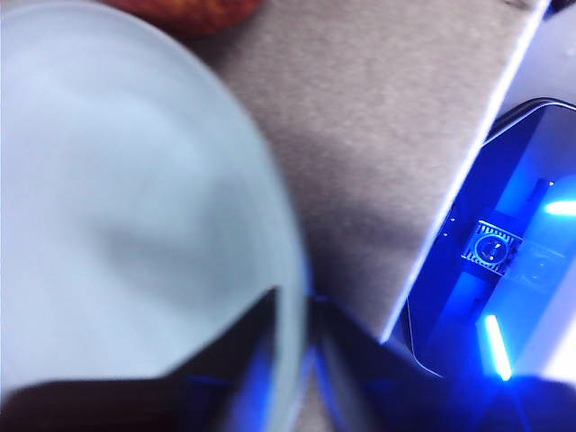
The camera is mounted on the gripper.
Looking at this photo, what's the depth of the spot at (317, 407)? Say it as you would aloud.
sixteen centimetres
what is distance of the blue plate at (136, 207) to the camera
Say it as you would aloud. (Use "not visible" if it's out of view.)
eighteen centimetres
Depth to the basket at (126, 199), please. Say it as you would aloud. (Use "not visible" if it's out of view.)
not visible
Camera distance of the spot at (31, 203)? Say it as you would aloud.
nineteen centimetres
